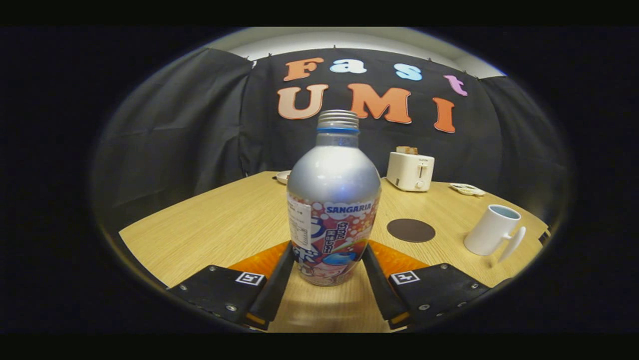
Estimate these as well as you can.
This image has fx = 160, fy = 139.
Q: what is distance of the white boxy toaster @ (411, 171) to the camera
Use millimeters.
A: 530 mm
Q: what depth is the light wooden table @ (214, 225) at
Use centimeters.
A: 28.1 cm
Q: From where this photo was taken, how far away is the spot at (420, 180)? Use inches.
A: 20.6 in
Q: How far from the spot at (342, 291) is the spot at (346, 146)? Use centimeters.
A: 16.6 cm
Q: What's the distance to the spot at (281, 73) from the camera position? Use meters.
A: 0.853 m
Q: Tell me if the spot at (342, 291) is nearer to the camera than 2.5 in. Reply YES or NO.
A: NO
